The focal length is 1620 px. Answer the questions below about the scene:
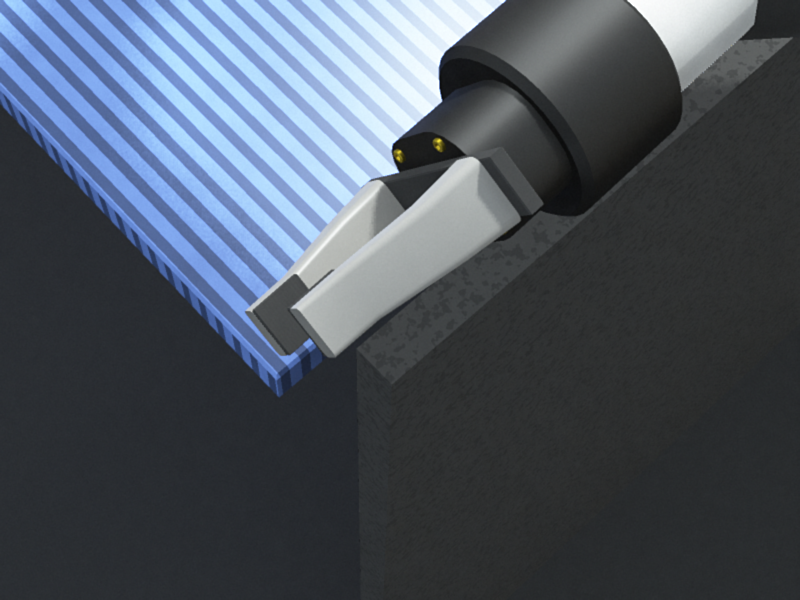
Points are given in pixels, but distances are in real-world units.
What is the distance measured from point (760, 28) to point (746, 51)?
9.9 cm

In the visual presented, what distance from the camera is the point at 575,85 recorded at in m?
0.525

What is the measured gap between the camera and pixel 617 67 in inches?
20.89

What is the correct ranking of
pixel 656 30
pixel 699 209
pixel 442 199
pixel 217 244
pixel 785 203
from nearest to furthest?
1. pixel 442 199
2. pixel 656 30
3. pixel 699 209
4. pixel 217 244
5. pixel 785 203

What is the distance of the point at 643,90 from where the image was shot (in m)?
0.536

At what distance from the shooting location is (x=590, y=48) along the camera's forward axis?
529mm

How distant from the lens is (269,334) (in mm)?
543

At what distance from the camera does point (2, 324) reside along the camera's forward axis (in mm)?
1496

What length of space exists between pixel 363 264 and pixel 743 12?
172 millimetres

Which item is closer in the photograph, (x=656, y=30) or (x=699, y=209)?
(x=656, y=30)

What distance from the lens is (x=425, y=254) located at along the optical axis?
499 millimetres

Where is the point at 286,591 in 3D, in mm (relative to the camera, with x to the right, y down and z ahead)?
(-98, 252, 1402)

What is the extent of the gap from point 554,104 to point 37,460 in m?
1.016

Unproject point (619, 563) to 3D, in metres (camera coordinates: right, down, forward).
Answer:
(0.192, 0.230, 1.418)

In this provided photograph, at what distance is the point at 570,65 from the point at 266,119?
38.4 centimetres

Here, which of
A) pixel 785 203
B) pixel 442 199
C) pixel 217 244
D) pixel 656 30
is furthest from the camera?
pixel 785 203

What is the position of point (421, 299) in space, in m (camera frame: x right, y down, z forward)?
(0.008, 0.000, 0.632)

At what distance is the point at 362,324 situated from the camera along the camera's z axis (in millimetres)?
502

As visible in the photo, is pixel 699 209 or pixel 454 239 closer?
pixel 454 239

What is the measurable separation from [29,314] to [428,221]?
3.491ft

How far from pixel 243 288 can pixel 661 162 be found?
10.32 inches

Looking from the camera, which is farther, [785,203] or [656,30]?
[785,203]

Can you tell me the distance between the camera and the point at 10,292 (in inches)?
59.39
